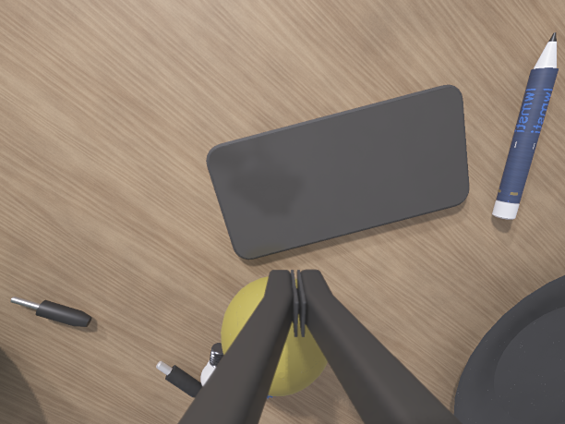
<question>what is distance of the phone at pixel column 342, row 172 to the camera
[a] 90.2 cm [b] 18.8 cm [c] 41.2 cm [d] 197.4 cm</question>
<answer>b</answer>
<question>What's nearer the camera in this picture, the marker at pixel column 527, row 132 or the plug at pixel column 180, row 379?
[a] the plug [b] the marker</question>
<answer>b</answer>
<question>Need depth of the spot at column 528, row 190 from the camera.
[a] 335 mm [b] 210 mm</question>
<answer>b</answer>
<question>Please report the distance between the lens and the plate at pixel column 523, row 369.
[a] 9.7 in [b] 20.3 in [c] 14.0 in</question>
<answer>a</answer>
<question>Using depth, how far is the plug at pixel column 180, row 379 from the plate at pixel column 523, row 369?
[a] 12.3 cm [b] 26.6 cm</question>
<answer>b</answer>
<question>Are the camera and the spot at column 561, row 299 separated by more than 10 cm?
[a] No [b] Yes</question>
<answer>b</answer>
